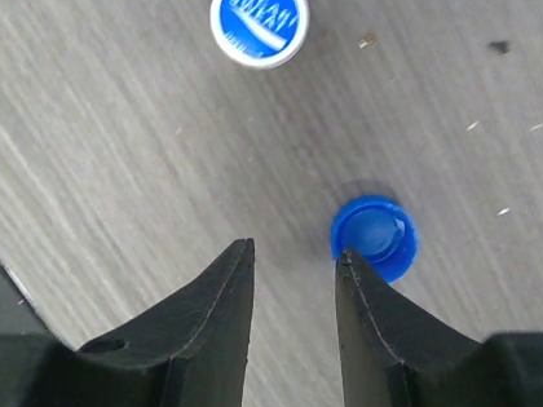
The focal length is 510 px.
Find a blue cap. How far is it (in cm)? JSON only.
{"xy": [372, 226], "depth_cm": 18.2}
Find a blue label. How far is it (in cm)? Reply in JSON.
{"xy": [257, 8], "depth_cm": 15.0}
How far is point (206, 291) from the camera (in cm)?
10.3
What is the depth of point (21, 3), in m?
0.162
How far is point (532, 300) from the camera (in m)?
0.195
